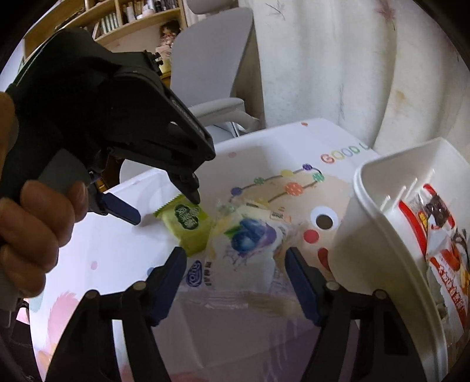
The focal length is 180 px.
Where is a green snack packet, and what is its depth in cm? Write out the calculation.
Pixel: (185, 219)
Edges: (173, 235), (203, 210)
Apparent size = √((203 - 173)² + (235 - 210)²) = 39 px
True size ≈ 3.6 cm
Depth = focal length × true size / apparent size = 180 × 3.6 / 39 = 16.6 cm
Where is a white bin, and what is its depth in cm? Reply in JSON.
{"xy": [376, 252], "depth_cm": 6.6}
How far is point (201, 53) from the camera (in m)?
0.468
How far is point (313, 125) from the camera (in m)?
0.283
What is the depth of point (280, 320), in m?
0.110
